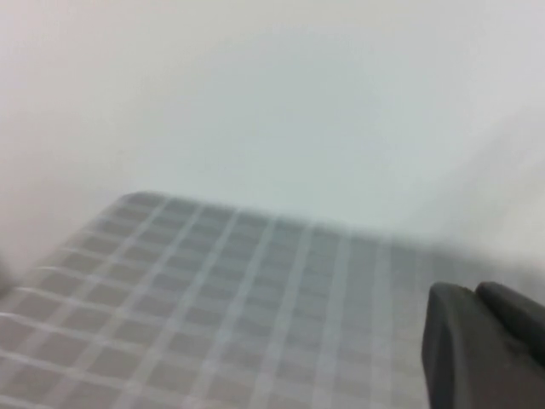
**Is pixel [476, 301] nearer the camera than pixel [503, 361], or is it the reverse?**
Pixel [503, 361].

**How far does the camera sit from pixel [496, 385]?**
0.075 meters.

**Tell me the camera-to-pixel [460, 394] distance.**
0.075 meters.

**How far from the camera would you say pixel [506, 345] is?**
0.088 meters.

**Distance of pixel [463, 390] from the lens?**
0.075 meters.

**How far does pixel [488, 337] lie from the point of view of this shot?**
0.090 meters.

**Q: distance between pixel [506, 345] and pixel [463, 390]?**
0.018 meters.

